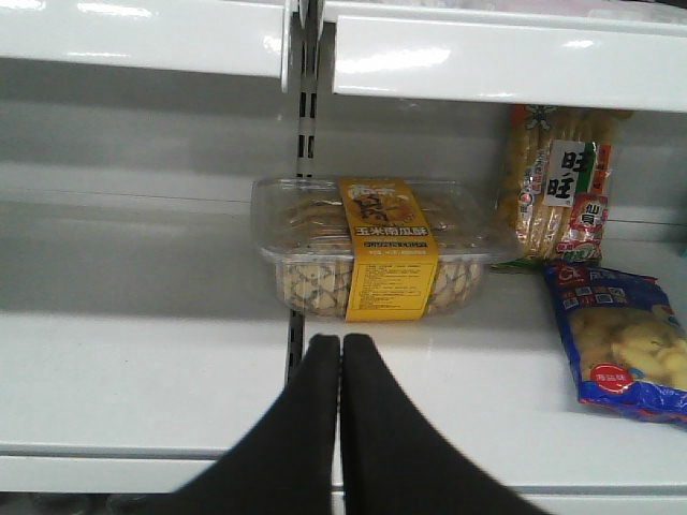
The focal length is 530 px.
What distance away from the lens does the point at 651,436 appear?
1.350 feet

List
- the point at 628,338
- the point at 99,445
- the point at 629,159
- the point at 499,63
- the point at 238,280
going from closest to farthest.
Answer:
the point at 499,63 → the point at 99,445 → the point at 628,338 → the point at 238,280 → the point at 629,159

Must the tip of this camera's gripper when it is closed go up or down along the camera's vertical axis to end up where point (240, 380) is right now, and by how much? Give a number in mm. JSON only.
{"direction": "down", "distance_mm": 84}

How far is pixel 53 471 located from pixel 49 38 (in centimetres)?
29.5

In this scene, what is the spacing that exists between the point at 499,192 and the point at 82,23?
1.594ft

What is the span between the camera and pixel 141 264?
0.559 meters

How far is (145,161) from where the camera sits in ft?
2.045

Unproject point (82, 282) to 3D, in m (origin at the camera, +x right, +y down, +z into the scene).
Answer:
(-0.261, 0.041, 0.526)

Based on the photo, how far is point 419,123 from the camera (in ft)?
1.993

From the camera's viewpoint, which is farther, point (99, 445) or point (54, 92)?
point (54, 92)

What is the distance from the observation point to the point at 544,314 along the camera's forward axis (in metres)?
0.538

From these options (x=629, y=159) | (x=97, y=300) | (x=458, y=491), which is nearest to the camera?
(x=458, y=491)

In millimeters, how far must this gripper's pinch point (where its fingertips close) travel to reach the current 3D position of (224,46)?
157

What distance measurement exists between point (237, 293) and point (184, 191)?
7.22 inches

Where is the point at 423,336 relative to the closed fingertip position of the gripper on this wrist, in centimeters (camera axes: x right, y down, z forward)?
(7.3, 5.9, 37.3)

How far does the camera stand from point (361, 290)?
46.3cm

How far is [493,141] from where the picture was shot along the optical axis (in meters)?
0.622

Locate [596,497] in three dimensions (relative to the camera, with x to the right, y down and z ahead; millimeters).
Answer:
(178, 182, 377)

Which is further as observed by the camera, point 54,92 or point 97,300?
point 54,92

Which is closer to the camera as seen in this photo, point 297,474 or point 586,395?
point 297,474

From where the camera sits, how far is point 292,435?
0.249 feet

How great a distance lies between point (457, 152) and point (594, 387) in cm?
31.1

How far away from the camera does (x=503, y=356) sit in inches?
18.87

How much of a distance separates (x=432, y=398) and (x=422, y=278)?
0.100 m

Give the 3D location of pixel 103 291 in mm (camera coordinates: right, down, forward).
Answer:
(-236, 49, 517)

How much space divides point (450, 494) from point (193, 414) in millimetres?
377

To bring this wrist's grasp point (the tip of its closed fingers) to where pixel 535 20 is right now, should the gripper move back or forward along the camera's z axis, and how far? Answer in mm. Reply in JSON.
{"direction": "forward", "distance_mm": 87}
